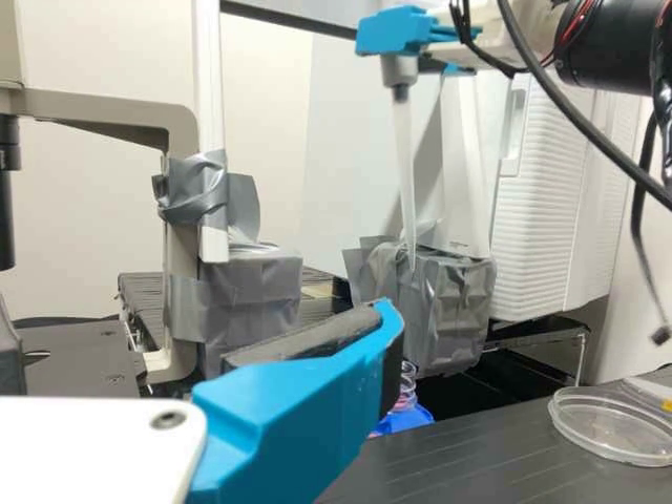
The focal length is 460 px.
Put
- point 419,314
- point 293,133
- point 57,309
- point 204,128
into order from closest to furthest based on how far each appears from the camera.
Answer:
point 204,128 < point 419,314 < point 57,309 < point 293,133

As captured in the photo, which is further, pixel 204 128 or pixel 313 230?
pixel 313 230

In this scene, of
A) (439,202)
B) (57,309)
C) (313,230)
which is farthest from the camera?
(57,309)

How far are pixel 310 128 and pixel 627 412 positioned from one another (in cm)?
57.3

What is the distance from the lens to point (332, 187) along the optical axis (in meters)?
0.712

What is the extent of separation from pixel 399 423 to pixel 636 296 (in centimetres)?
54.7

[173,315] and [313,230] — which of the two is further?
[313,230]

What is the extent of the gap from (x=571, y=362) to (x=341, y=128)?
1.672 ft

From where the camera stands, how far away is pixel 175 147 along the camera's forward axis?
36.4 cm

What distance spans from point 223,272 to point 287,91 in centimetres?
88.2

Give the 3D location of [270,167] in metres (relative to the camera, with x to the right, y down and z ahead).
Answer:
(-0.166, -0.215, 1.160)

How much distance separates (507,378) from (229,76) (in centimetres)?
89.1

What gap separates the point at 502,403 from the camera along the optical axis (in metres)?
0.795

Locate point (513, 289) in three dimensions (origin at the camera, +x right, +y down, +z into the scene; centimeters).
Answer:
(19.8, 4.1, 51.4)

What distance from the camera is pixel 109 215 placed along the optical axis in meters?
1.035

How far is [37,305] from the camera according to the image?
3.290 feet

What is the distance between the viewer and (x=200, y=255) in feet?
1.238

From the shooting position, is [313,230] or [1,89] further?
[313,230]

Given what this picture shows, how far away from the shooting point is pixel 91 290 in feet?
3.417

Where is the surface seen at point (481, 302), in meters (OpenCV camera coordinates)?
(0.158, 0.055, 0.500)

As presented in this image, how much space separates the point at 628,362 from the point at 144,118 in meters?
0.762

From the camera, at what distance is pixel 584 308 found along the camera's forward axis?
0.783 meters

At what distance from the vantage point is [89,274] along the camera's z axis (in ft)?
3.397
